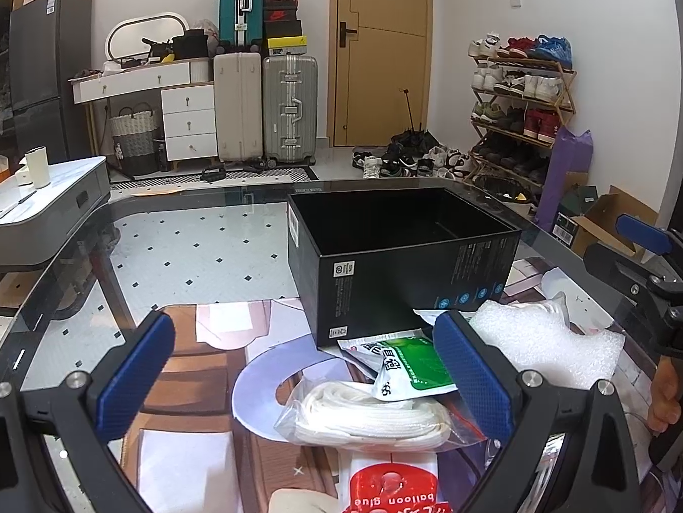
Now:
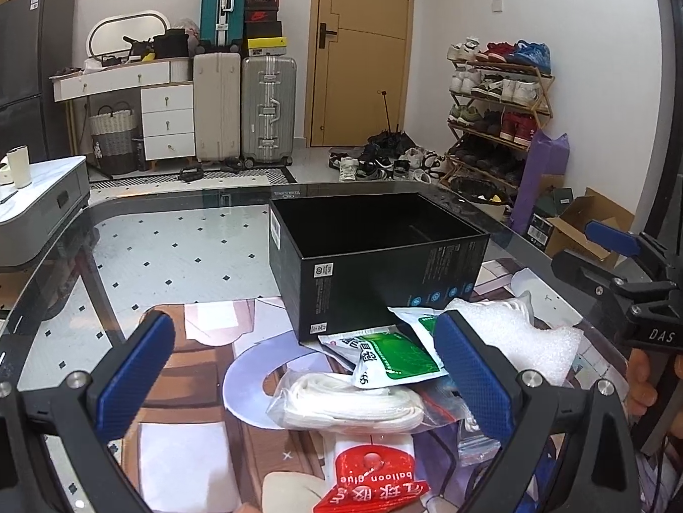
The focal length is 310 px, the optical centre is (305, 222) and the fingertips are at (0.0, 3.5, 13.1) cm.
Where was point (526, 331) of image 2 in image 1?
[565, 336]
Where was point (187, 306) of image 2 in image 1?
[200, 307]
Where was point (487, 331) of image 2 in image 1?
[523, 336]
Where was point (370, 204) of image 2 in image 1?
[393, 199]
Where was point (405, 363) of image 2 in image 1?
[432, 371]
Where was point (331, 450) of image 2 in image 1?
[346, 468]
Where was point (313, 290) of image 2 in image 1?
[332, 290]
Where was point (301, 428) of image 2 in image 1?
[314, 444]
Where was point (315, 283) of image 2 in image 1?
[335, 283]
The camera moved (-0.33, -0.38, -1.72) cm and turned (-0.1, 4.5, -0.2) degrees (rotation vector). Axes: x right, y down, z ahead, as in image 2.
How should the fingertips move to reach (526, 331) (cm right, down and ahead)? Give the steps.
In image 1: (565, 336)
Lens distortion: too large to triangulate
Depth ≈ 13.1 cm
Right of the camera ≈ 12.2 cm
Down from the camera ≈ 6.0 cm
Offset = (right, down, depth) - fingertips = (12.2, 6.0, 13.1) - (0.0, 3.5, 13.1) = (12.2, 2.5, 0.0) cm
If I closed now, would that point be between the fingertips? no
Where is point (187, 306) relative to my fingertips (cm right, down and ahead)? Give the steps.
In image 1: (200, 307)
Lens distortion: too large to triangulate
Depth ≈ 24.9 cm
Right of the camera ≈ -10.2 cm
Down from the camera ≈ 7.4 cm
Offset = (right, down, depth) - fingertips = (-10.2, 7.4, 24.9) - (0.0, 3.5, 13.1) = (-10.2, 3.9, 11.8) cm
If I closed now, would that point be between the fingertips? no
